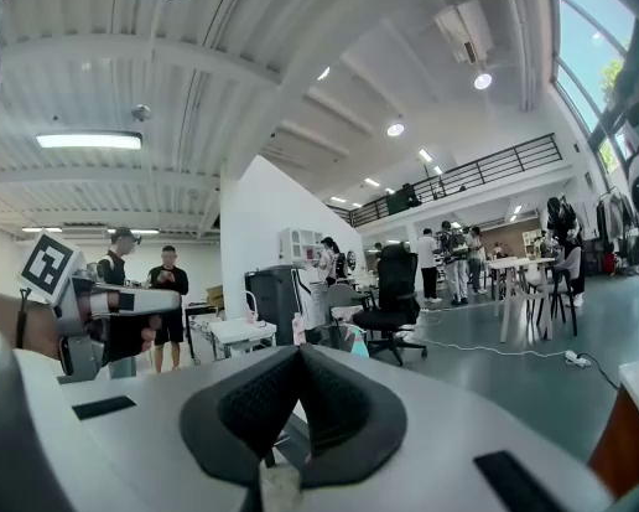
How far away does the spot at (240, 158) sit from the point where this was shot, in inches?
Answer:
73.7 in
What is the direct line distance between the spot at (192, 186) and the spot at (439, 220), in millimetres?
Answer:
6606 mm
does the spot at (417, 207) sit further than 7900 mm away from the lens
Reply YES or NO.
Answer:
NO
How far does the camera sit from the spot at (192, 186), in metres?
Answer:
2.267 m
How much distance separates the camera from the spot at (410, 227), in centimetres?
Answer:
585.3 cm
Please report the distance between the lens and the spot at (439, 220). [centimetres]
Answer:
555.4 cm
